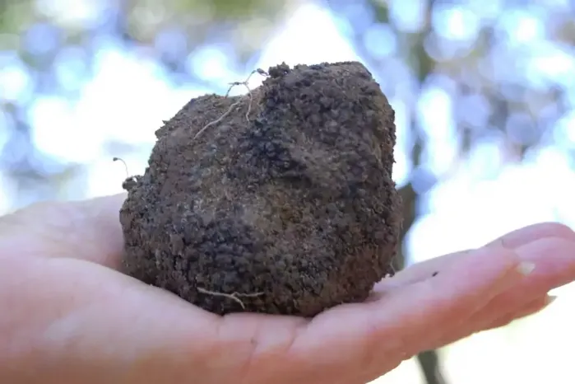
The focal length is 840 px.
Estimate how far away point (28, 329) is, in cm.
20.5
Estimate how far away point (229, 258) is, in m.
0.211
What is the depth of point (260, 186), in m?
0.222
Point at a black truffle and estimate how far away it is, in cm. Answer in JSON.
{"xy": [271, 195], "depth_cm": 22.1}
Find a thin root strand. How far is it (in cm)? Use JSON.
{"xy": [235, 103], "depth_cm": 24.3}
